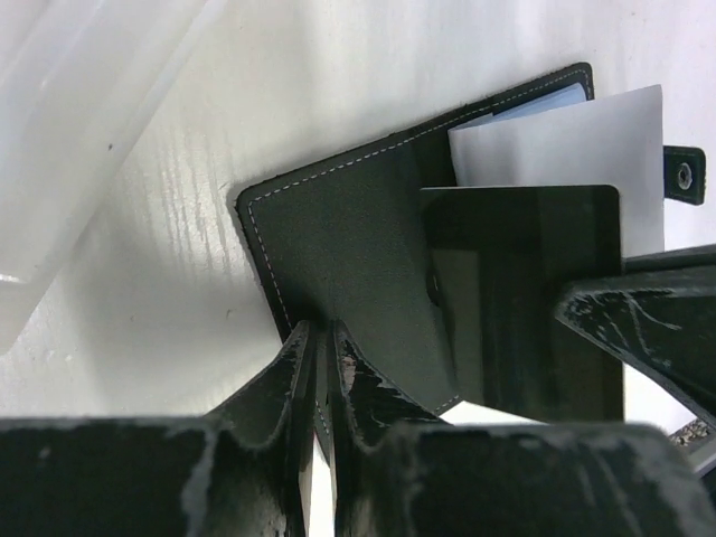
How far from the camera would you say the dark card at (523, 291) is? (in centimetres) 14.6cm
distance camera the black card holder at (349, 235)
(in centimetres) 15.1cm
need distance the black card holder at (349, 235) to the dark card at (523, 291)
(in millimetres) 55mm
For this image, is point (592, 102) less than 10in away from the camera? yep
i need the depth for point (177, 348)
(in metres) 0.133m
